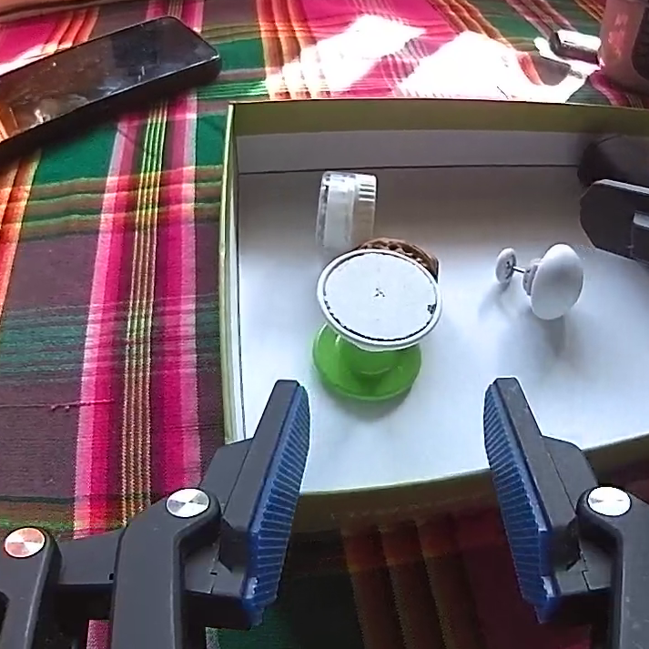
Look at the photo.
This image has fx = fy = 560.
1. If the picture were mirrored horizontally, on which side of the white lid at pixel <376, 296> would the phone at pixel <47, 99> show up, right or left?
Right
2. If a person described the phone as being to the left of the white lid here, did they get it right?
Yes
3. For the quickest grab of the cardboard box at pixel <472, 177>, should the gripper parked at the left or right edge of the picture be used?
Right
